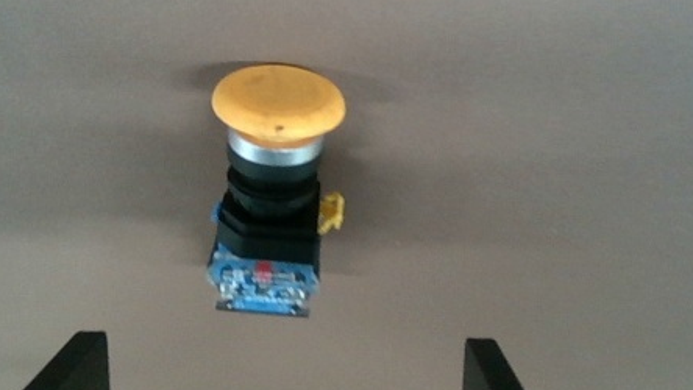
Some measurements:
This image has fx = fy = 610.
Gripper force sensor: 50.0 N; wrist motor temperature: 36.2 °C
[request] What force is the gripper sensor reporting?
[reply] 50.0 N
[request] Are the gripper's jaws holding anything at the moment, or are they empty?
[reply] The jaws are empty and spread apart.
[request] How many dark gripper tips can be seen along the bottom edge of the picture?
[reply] There are two dark gripper tips.
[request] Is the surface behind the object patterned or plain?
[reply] It is a plain greyish surface with no printed pattern.
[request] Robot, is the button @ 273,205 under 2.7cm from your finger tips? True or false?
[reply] False.
